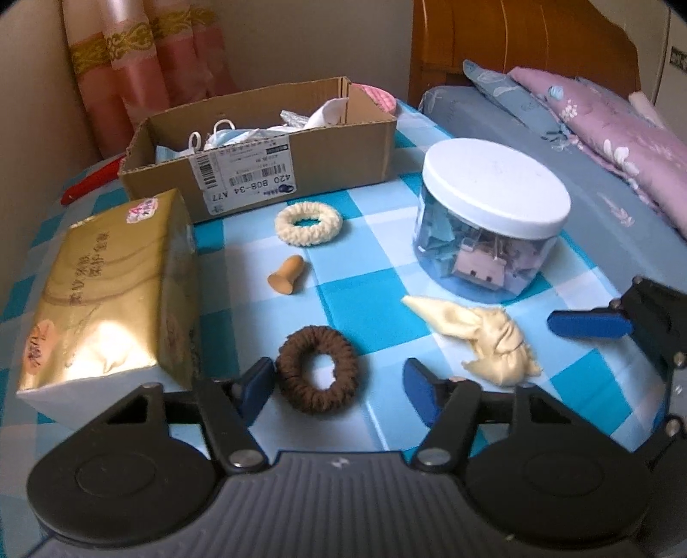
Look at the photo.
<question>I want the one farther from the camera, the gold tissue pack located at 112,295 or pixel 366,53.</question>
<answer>Pixel 366,53</answer>
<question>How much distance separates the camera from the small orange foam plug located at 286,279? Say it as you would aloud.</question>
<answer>Nineteen centimetres</answer>
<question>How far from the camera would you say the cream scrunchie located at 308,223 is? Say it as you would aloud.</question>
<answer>Twenty-five centimetres</answer>
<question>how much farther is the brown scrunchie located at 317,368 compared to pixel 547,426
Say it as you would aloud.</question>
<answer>Eleven centimetres</answer>
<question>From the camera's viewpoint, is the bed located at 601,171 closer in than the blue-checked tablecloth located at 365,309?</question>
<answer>No</answer>
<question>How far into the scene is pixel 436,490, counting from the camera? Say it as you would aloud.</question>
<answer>Five centimetres</answer>
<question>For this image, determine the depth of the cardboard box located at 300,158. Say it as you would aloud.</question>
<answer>Twenty-four centimetres</answer>
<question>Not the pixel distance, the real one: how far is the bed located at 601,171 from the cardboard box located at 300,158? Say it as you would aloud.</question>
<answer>Eighty-one centimetres</answer>
